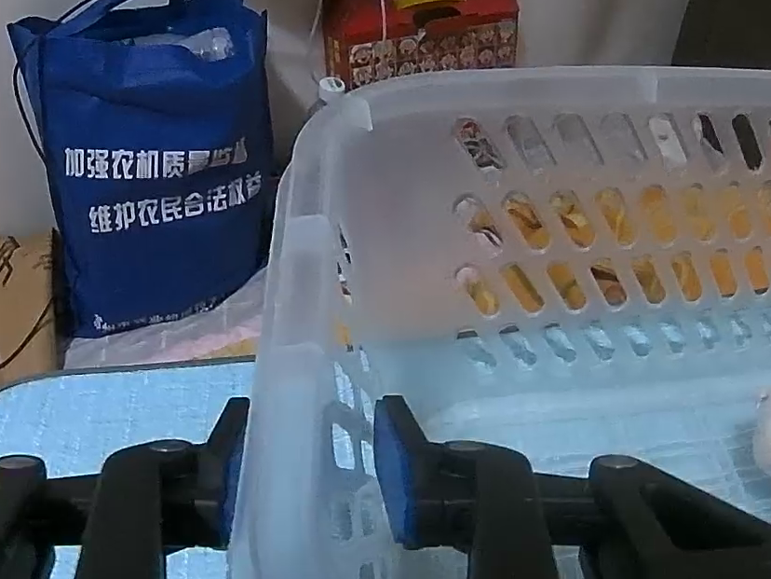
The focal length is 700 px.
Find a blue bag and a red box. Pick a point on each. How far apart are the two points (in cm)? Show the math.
Blue bag: at (155, 141), depth: about 66.9 cm
Red box: at (445, 23), depth: about 84.6 cm
Offset in the image plane: about 37.5 cm
Depth offset = 84.6 - 66.9 = 17.7 cm
Total distance = sqrt(offset in the image plane^2 + depth offset^2) = sqrt(37.5^2 + 17.7^2) = 41.5 cm
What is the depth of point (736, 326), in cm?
22.8
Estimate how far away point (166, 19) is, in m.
0.71
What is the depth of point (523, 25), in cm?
96.6
